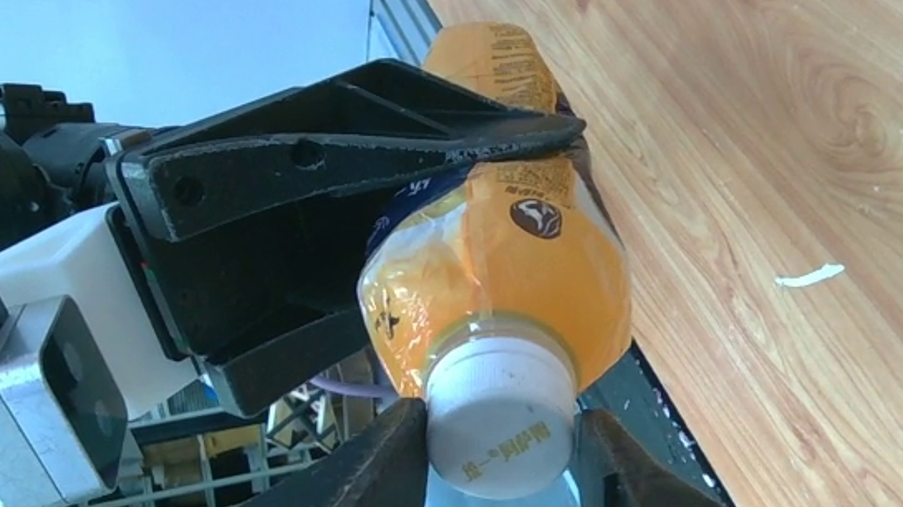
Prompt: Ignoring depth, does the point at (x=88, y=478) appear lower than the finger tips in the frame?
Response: yes

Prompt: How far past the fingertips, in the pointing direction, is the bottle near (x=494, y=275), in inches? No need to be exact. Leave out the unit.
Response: 1

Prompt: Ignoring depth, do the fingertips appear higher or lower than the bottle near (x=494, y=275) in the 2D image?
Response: lower

